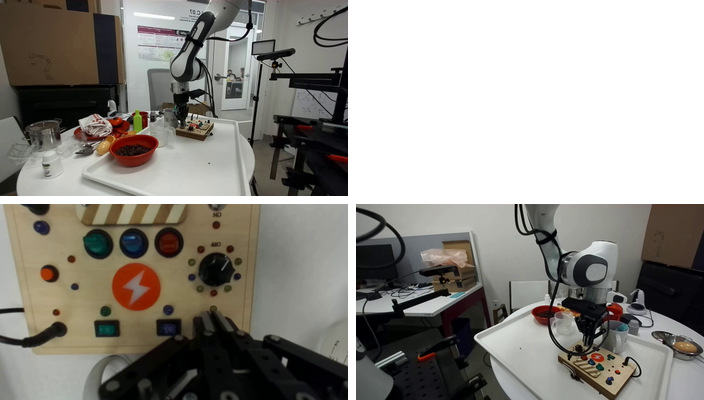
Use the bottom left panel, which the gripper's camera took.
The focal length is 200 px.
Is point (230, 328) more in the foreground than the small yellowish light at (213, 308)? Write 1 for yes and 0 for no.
1
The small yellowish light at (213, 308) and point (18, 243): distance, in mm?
168 millimetres
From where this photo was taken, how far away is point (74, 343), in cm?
18.1 centimetres
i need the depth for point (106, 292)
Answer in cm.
16.9 centimetres
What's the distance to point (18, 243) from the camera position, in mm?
163 millimetres
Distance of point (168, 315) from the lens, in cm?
17.1 centimetres
